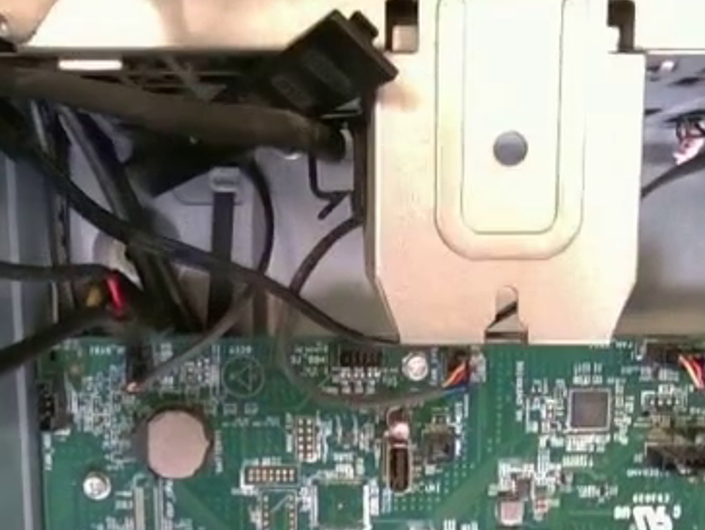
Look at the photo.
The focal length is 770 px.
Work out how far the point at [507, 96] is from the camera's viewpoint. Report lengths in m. Roughly 0.140 m.
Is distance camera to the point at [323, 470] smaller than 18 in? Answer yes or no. Yes.
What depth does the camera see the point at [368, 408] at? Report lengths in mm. It's about 224 mm away.
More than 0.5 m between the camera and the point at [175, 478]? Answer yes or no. No.
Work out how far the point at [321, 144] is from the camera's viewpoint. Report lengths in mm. About 148 mm.
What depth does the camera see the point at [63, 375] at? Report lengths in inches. It's roughly 8.7 in from the lens.
